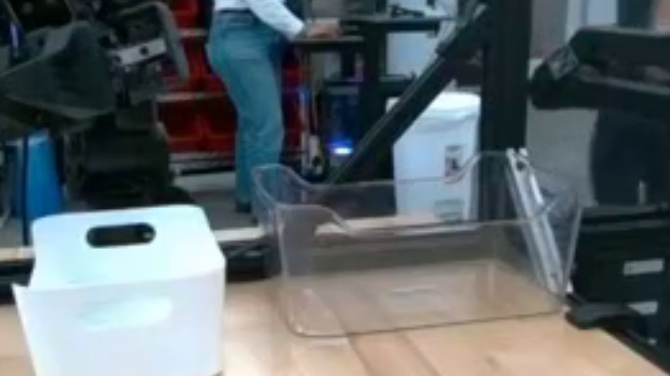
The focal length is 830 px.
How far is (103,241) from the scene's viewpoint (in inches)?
25.87

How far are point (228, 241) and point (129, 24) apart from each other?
298mm

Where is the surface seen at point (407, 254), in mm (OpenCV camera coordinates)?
(55, 52, 639)

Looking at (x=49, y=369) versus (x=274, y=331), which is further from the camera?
(x=274, y=331)

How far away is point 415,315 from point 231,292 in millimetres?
177

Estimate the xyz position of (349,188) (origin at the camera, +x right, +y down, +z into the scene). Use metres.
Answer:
(0.011, 0.001, 0.721)

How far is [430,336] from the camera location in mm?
632

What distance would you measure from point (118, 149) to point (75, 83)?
14.9cm

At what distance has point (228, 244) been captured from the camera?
0.80 m

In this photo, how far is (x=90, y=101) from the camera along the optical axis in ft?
1.79

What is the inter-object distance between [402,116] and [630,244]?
281 mm

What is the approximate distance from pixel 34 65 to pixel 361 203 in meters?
0.30

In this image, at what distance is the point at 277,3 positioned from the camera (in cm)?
341.1

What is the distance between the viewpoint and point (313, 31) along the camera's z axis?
4201 millimetres

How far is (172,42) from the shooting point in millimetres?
558

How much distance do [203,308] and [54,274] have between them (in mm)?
146

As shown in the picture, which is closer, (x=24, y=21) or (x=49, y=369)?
(x=49, y=369)

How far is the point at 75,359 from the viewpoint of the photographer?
52.7 centimetres

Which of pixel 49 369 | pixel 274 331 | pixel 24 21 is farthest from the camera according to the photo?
pixel 274 331

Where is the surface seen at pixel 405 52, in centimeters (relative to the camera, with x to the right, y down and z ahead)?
(37.0, -71.2, 455.3)

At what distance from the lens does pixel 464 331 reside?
64.2 cm

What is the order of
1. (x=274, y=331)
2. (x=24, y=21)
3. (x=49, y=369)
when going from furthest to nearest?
(x=274, y=331) → (x=24, y=21) → (x=49, y=369)
